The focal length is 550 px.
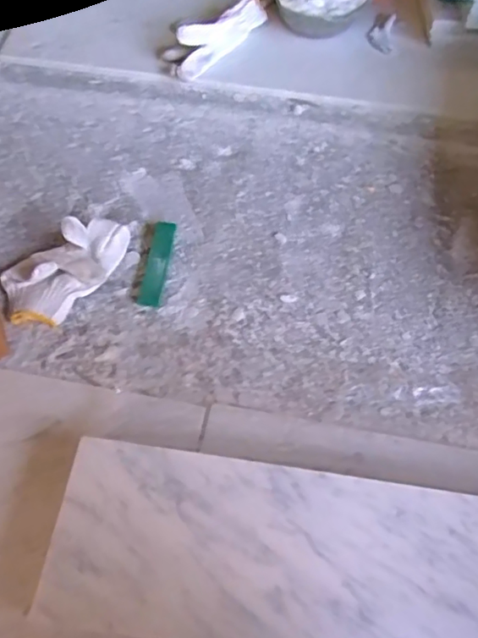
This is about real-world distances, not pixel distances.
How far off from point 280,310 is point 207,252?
11.8 cm

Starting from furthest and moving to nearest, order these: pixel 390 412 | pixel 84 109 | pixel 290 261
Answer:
pixel 84 109 → pixel 290 261 → pixel 390 412

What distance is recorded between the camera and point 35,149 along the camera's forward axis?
753mm

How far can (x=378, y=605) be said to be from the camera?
427mm

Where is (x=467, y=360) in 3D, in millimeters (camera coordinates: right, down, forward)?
(256, 47, 607)

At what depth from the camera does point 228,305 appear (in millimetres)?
637

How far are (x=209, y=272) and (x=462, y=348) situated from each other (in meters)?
0.303

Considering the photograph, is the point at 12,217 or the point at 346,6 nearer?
the point at 12,217

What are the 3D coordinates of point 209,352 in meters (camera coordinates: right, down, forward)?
(-0.032, 0.037, 0.605)

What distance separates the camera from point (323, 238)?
691 millimetres

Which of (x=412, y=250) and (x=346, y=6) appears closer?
(x=412, y=250)

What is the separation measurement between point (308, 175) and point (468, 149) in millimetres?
233

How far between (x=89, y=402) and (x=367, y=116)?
1.829ft

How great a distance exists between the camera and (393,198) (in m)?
0.727

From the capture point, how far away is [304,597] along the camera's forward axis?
1.399ft

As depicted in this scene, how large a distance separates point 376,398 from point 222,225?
0.286 meters

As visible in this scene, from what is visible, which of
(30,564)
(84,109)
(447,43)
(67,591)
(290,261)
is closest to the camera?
(67,591)

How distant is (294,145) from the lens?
0.763m

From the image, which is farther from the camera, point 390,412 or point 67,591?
point 390,412

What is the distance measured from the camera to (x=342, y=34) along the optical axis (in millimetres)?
873

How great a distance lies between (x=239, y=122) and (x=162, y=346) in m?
0.361

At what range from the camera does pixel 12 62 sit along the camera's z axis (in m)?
0.844

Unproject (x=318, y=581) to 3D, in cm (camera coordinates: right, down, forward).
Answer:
(6.5, 21.4, 43.3)
